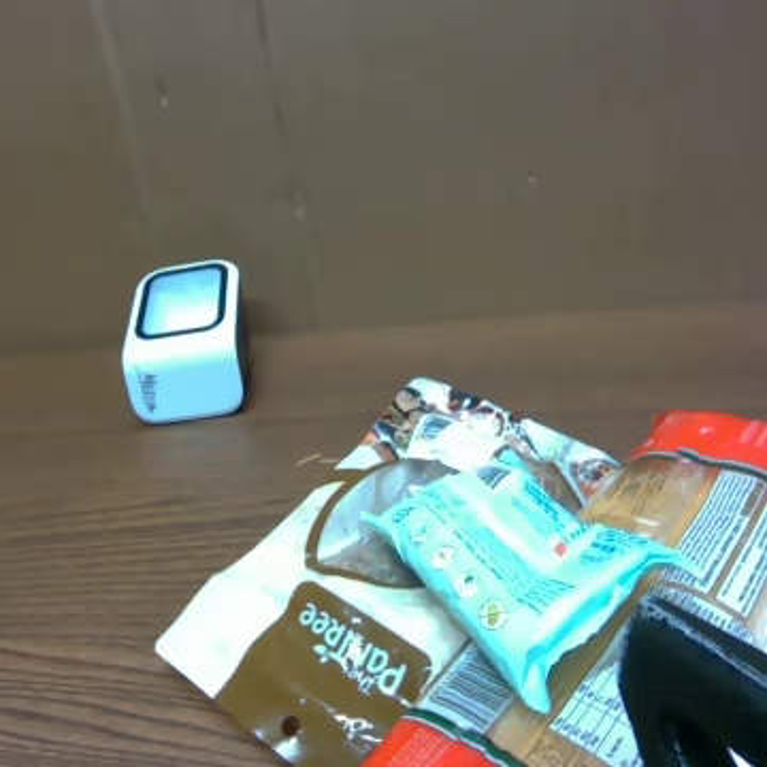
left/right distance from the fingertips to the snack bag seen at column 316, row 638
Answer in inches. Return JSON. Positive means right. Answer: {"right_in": 0.5}
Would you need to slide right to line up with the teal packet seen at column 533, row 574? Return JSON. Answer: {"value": true}
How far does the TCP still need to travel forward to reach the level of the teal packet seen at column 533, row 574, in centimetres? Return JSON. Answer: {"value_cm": 13.7}
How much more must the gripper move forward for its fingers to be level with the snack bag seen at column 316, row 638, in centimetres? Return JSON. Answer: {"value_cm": 14.7}
